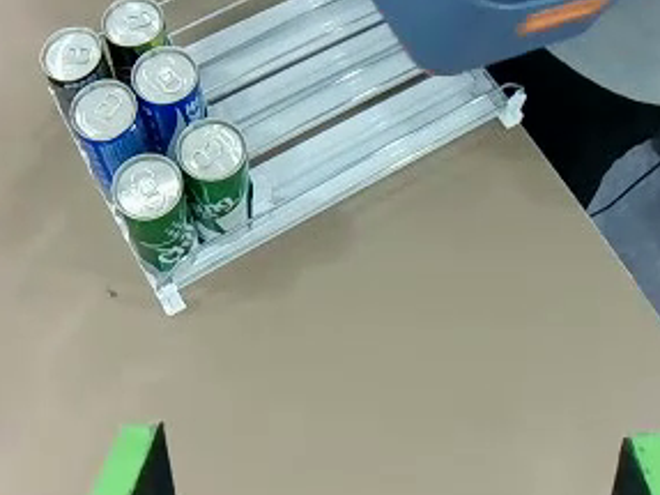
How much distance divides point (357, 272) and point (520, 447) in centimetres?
20.5

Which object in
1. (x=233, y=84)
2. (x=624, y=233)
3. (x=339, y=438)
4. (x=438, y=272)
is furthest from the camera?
(x=624, y=233)

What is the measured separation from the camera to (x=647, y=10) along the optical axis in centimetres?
70.4

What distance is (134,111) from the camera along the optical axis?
60.1 centimetres

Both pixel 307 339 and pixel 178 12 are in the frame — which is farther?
pixel 178 12

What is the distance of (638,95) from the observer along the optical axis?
815 millimetres

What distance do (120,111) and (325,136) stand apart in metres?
0.217

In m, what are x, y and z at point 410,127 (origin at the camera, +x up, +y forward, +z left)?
(0.111, 0.761, -0.074)

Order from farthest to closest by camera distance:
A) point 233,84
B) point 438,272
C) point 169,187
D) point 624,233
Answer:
point 624,233, point 233,84, point 438,272, point 169,187

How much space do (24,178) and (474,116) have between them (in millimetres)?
428

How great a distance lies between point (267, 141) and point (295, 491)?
0.311 meters

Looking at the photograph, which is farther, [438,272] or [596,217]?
[596,217]

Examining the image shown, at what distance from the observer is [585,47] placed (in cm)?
79.2

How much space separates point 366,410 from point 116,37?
368 millimetres

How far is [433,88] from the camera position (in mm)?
778

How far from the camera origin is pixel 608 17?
2.434 ft

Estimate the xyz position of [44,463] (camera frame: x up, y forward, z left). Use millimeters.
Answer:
(-180, 648, 238)

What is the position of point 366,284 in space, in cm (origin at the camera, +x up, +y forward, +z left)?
(-3.2, 71.4, -3.2)

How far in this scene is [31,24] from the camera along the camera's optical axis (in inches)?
31.19

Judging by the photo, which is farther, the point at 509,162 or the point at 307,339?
the point at 509,162

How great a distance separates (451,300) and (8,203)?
0.412 m

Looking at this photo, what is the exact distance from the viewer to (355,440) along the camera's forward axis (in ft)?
2.189

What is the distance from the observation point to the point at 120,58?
0.663 metres
